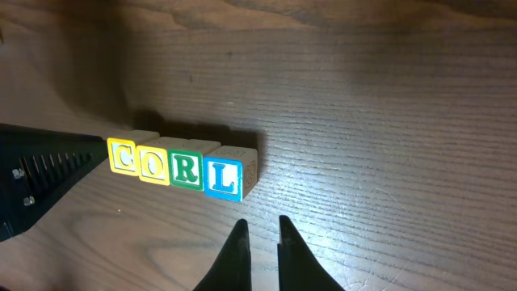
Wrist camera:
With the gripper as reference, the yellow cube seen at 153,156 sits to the left.
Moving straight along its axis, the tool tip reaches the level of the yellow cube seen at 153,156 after 104 millimeters.
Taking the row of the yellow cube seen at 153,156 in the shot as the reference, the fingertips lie below it.
